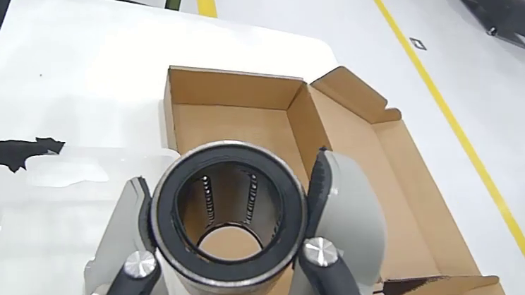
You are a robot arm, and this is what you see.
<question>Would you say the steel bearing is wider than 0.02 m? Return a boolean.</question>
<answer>true</answer>
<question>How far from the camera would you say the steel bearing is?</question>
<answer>0.102 m</answer>
